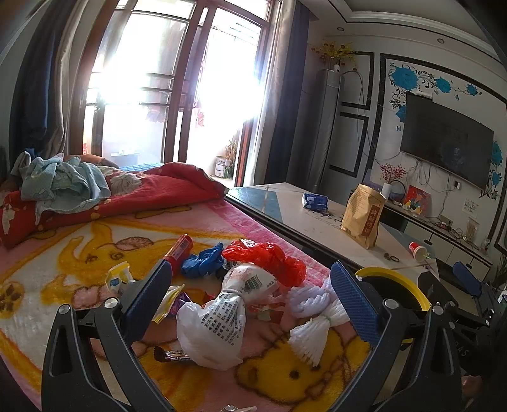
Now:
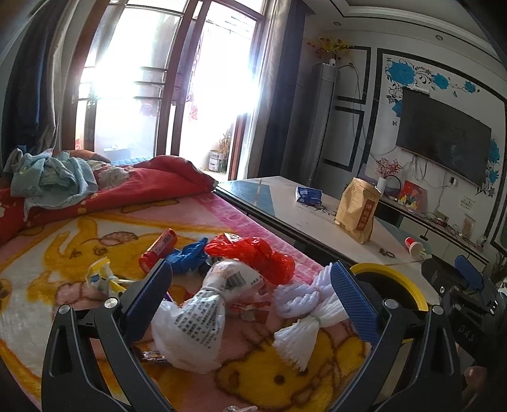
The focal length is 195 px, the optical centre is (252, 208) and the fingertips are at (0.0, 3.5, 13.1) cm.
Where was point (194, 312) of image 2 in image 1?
[219, 312]
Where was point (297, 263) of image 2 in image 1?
[307, 267]
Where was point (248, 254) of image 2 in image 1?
[264, 259]
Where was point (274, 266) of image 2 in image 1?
[287, 270]
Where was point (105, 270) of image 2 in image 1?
[125, 274]
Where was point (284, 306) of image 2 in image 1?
[298, 306]
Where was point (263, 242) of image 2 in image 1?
[277, 247]
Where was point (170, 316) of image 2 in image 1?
[198, 315]
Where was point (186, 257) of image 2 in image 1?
[204, 262]
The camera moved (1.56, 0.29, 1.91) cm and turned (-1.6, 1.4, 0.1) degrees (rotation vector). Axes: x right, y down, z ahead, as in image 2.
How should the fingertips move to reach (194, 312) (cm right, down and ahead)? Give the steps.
Same point in image 1: (219, 312)
Lens distortion: too large to triangulate
Depth by eye ≈ 15.1 cm
Right of the camera ≈ -5.1 cm
Down from the camera ≈ 9.3 cm
From the fingertips = (right, down, depth) - fingertips = (-5.1, 9.3, 15.1) - (0.0, 3.5, 13.1) = (-5.1, 5.8, 2.0) cm
Is that point where the fingertips would close? no
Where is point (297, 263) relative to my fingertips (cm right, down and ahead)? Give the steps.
Same point in image 1: (307, 267)
Lens distortion: small
With the camera's turn undone = (307, 267) rotated by (1.6, -1.4, -0.1) degrees = (302, 261)
Disparity in x = 302 - 297 = 5 px, too small to triangulate
Depth by eye ≈ 35.8 cm
Right of the camera ≈ 8.6 cm
Down from the camera ≈ 10.6 cm
From the fingertips = (right, down, depth) - fingertips = (8.6, 10.6, 35.8) - (0.0, 3.5, 13.1) = (8.6, 7.1, 22.7) cm
Is that point where the fingertips would close? no
